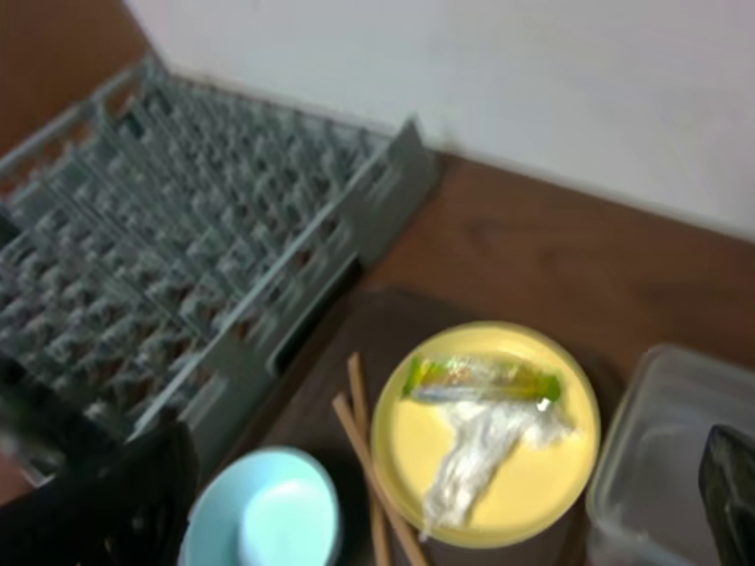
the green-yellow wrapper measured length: 13.3 cm
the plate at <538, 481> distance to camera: 40.5 cm
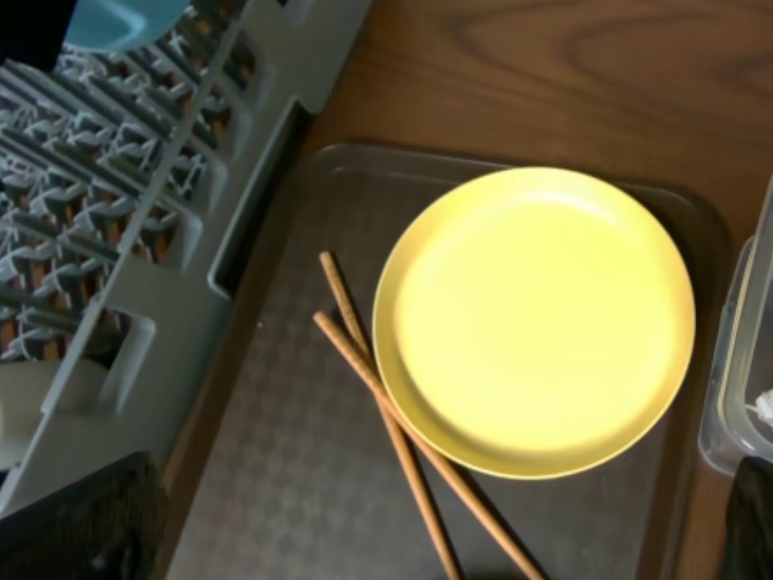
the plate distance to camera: 35.1 cm
